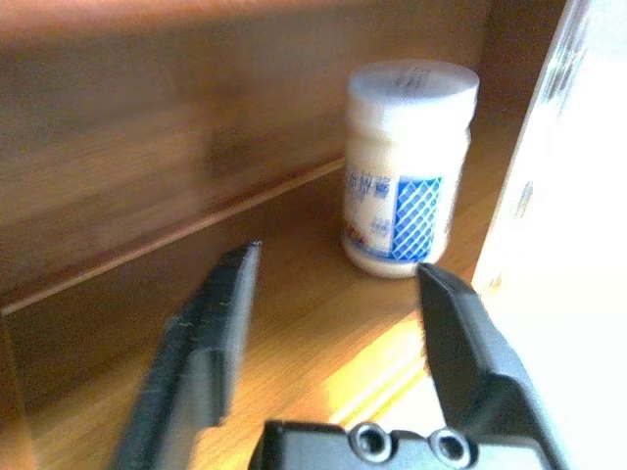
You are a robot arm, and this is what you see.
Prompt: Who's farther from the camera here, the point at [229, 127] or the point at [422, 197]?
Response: The point at [229, 127]

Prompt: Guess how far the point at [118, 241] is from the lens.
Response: 259 mm

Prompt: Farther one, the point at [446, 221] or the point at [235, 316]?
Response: The point at [446, 221]

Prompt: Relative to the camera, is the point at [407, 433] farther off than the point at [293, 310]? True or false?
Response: False

